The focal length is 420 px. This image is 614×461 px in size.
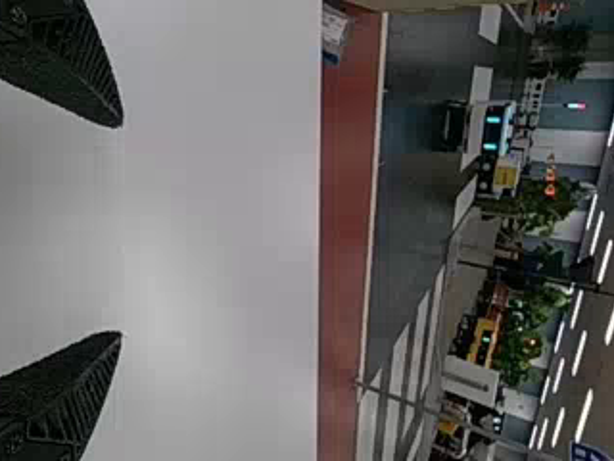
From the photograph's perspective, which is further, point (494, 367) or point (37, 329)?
point (494, 367)

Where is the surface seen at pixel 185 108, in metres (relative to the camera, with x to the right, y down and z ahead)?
(-0.086, -0.086, 0.287)

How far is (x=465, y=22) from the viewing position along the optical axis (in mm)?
4750

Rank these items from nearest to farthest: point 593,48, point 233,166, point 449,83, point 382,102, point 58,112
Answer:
1. point 58,112
2. point 233,166
3. point 382,102
4. point 449,83
5. point 593,48

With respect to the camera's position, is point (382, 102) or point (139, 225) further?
point (382, 102)

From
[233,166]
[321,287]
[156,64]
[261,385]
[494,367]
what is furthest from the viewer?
[494,367]

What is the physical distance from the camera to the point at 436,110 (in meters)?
4.27

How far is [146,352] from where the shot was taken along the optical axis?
29.7 cm

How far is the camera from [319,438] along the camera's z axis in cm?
297.8

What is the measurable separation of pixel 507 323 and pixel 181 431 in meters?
10.29

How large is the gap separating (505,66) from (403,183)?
610.2cm

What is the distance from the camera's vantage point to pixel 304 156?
44.7cm

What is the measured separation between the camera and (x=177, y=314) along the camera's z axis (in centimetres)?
31.8

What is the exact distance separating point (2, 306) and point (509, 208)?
28.280ft

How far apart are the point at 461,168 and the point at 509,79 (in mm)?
3983

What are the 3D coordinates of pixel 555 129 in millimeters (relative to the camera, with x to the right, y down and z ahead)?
(7107, -2890, 12181)

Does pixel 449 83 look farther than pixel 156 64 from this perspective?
Yes

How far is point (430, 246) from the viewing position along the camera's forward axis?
500.7 cm

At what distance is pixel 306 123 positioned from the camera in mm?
437

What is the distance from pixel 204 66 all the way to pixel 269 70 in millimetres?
84

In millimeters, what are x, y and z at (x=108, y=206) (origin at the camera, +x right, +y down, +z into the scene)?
(-121, -15, 247)

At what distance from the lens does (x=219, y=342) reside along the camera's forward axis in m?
0.37

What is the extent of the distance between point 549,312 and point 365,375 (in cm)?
794.8
